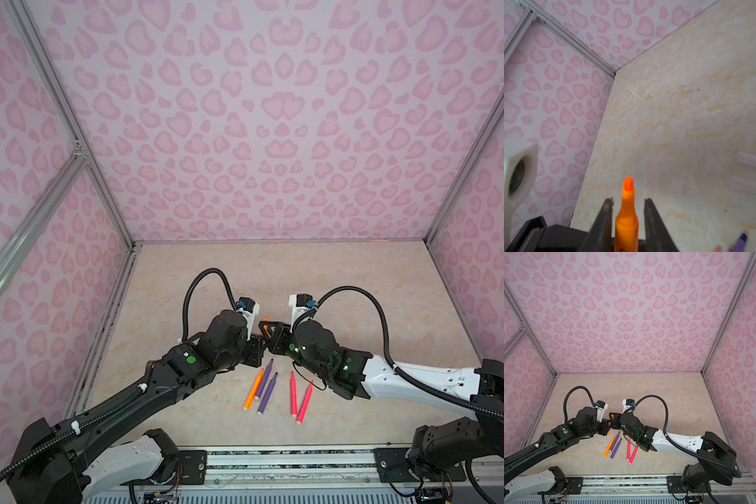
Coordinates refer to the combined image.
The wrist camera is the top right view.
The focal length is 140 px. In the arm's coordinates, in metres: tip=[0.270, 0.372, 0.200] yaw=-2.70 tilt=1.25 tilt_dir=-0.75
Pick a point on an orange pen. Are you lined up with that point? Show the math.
Orange pen: at (627, 225)
Where the gripper would land, going straight down: (728, 221)
Gap right in the picture ≈ 0.010 m (measured in the arm's xy plane; from this camera angle, the point appears left of the landing spot)
Gap up in the picture ≈ -0.010 m
Picture right, in the arm's axes = (cos(yaw), sin(yaw)) = (cos(-2.70), sin(-2.70)) = (-0.904, -0.427)
Picture up, in the arm's axes = (-sin(yaw), cos(yaw)) = (0.427, -0.904)
Move = gap right * picture right + gap up * picture up = 0.010 * (-0.904, -0.427) + (-0.010) * (0.427, -0.904) = (-0.013, 0.005) m
New position = tip + move = (0.270, 0.372) + (-0.013, 0.005) = (0.257, 0.377) m
Distance to move = sqrt((-0.013)^2 + 0.005^2) = 0.014 m
Lined up (within 0.02 m)? 0.014 < 0.02, so yes
